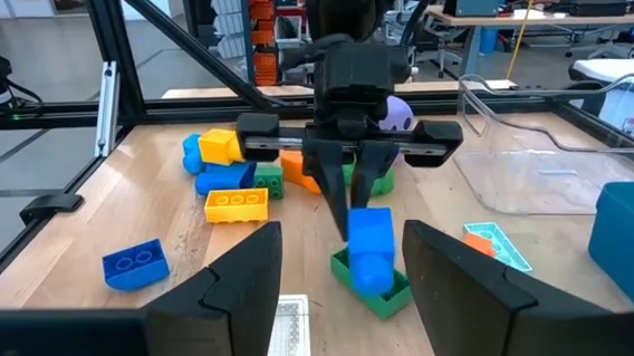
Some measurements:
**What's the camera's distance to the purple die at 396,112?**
approximately 44.1 centimeters

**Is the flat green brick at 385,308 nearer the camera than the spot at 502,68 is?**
yep

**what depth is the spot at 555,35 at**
approximately 440.5 centimeters

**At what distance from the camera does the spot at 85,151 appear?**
approximately 229.2 centimeters

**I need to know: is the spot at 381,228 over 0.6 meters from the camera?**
nope

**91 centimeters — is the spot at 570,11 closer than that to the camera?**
nope

